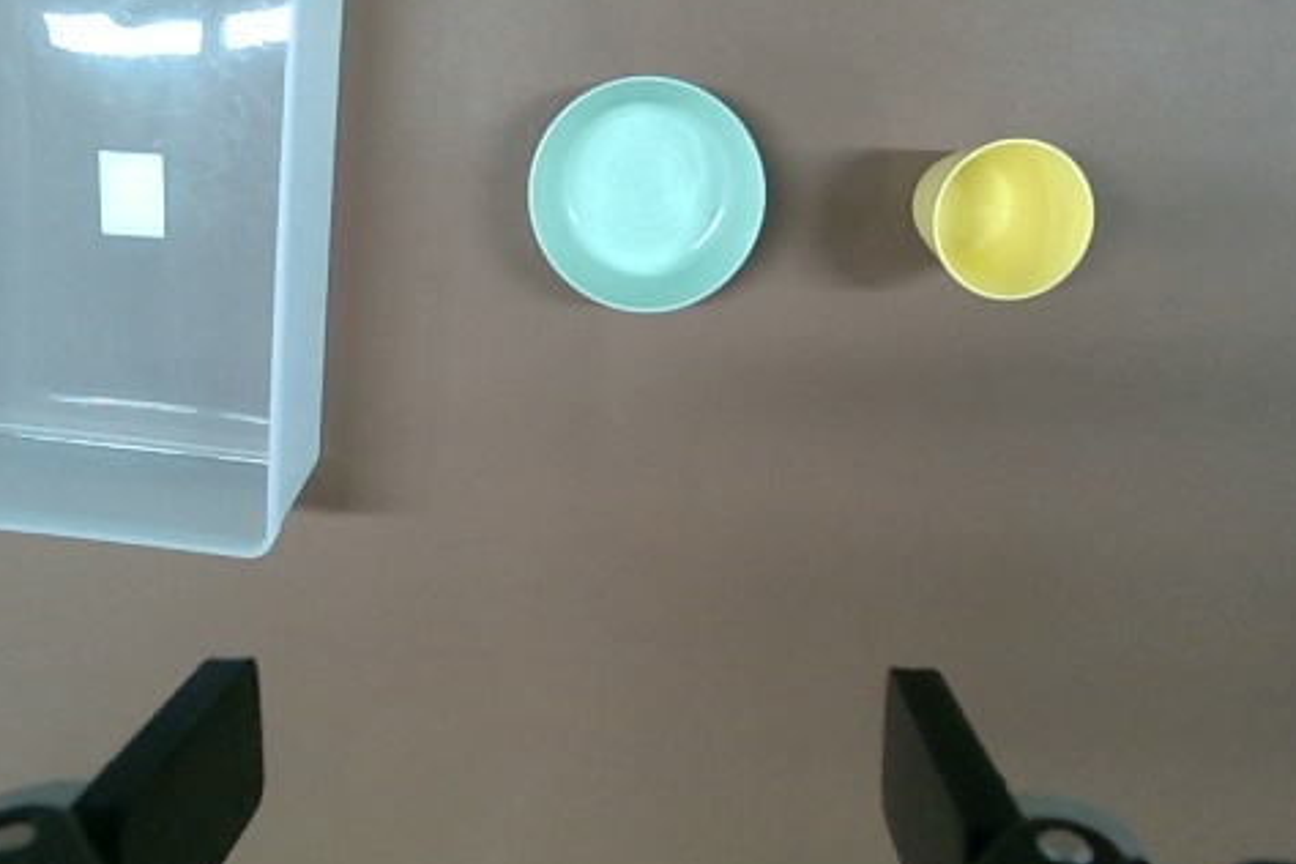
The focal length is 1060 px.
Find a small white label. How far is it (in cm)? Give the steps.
Location: (132, 176)
Edge pixels: (131, 154), (131, 236)
Size in pixels = 236 - 154 = 82 px
Real size ≈ 4.5 cm
Depth = focal length · real size / size in pixels = 1060 · 4.5 / 82 = 58.2 cm
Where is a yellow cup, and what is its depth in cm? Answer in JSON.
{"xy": [1002, 206], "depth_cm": 57.5}
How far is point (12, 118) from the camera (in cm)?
57.4
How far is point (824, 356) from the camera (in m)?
0.60
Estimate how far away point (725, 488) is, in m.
0.61
